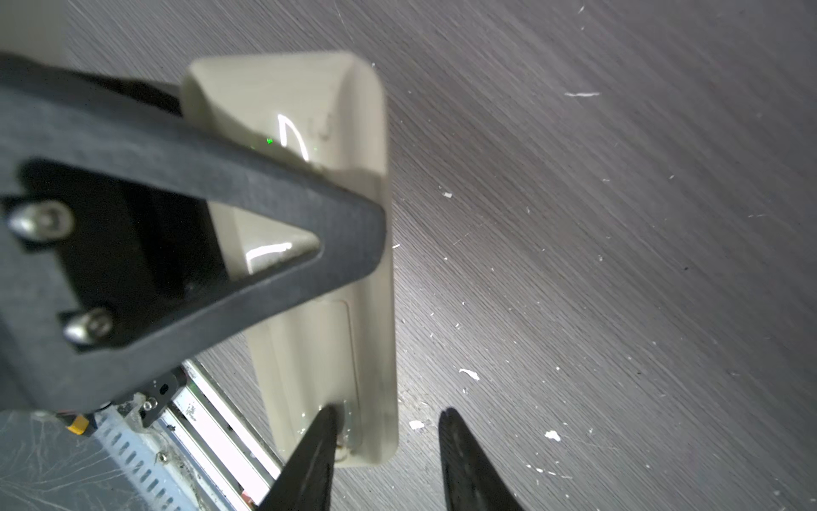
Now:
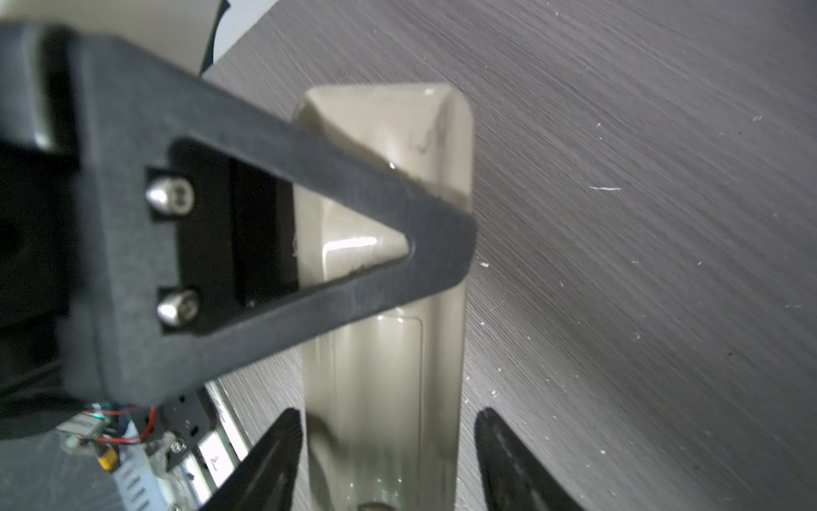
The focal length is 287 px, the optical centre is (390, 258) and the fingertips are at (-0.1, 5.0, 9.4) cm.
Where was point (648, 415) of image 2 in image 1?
[602, 332]
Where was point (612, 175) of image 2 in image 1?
[591, 77]
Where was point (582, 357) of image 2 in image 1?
[544, 284]
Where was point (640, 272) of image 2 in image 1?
[610, 191]
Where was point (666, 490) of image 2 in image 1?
[611, 394]
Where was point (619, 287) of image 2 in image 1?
[587, 209]
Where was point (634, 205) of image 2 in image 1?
[611, 113]
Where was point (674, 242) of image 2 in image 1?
[648, 154]
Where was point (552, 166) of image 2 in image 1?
[524, 70]
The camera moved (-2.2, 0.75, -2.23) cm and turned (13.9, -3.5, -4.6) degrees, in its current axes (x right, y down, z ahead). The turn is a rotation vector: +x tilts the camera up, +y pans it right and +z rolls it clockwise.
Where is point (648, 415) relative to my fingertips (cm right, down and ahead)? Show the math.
Same point in image 1: (602, 332)
Lens distortion: small, but non-square pixels can throw off triangulation
Estimated depth: about 20.5 cm
Right of the camera: about 18.6 cm
Down from the camera: about 10.6 cm
Offset = (right, down, depth) - fingertips = (18.6, 10.6, 20.5) - (-0.1, 5.0, 9.4) = (18.7, 5.6, 11.1) cm
Between the fingers? no
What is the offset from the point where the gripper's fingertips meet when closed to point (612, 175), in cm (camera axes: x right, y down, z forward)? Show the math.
Same point in image 1: (591, 77)
Lens distortion: small
Corrected for the turn = (591, 77) rotated by (-13.9, 3.5, 4.6) degrees = (605, 173)
Shift in x = 605 - 612 = -7 px, too small to triangulate
Estimated depth: about 24.3 cm
Right of the camera: about 18.9 cm
Down from the camera: about -6.6 cm
Offset = (right, down, depth) - fingertips = (18.9, -6.6, 24.3) - (-0.1, 5.0, 9.4) = (19.0, -11.6, 14.9) cm
Between the fingers? no
